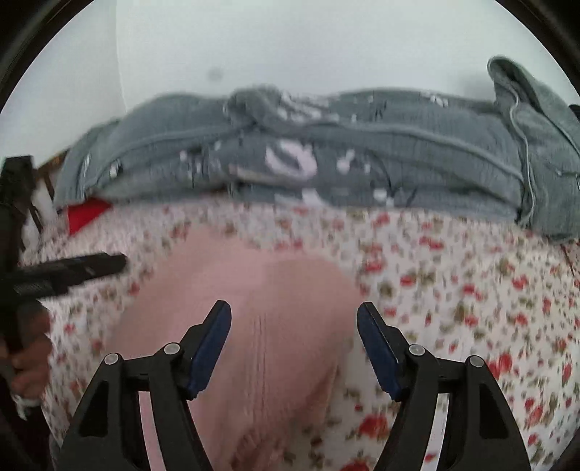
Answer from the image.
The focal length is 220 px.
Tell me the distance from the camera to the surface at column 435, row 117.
Approximately 294mm
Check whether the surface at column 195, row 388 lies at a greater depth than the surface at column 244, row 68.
No
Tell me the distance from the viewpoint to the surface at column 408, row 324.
Approximately 181mm
